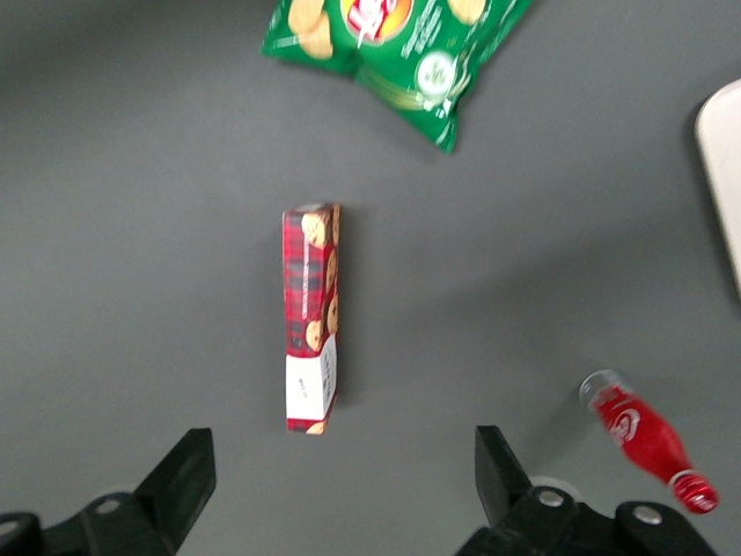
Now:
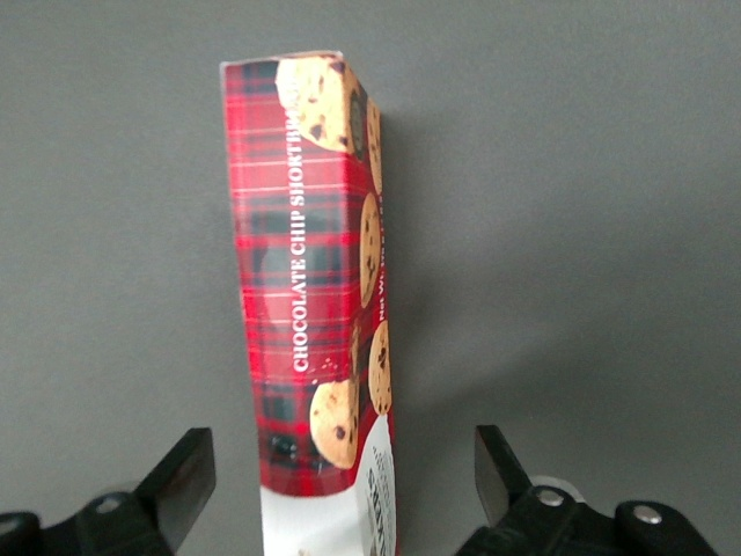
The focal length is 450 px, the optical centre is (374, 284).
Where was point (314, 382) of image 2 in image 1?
[308, 321]
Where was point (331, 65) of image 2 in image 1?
[320, 220]
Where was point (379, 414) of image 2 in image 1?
[331, 333]
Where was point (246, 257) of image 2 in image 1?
[287, 279]
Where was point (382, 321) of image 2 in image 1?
[335, 295]
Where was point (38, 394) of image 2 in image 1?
[170, 316]
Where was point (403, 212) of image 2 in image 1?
[347, 248]
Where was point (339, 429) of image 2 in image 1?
[316, 337]
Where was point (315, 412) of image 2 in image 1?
[308, 331]
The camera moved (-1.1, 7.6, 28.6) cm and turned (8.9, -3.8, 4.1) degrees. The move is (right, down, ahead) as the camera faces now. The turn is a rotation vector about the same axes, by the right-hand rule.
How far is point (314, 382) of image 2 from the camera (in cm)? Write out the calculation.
Same point in image 1: (308, 321)
Lens distortion: small
Corrected for the turn = (308, 321) rotated by (-8.9, 3.8, -4.1) degrees = (342, 396)
Disparity in x = 342 - 314 = 28 px
Pixels from centre = 342 - 374 = -32 px
Depth = (focal length * move right - pixels from centre * move ahead) / disparity = (450 * (-1.1) - (-32) * 28.6) / 28 = (-495 - (-915.2)) / 28 = 420.2 / 28 = 15.0 cm
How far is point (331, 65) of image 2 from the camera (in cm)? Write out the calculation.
Same point in image 1: (320, 220)
Lens distortion: small
Corrected for the turn = (320, 220) rotated by (-8.9, 3.8, -4.1) degrees = (349, 293)
Disparity in y = 293 - 65 = 228 px
Pixels from centre = 293 - 284 = 9 px
Depth = (focal length * move down - pixels from centre * move ahead) / disparity = (450 * 7.6 - 9 * 28.6) / 228 = (3420 - 257.4) / 228 = 3162.6 / 228 = 13.9 cm
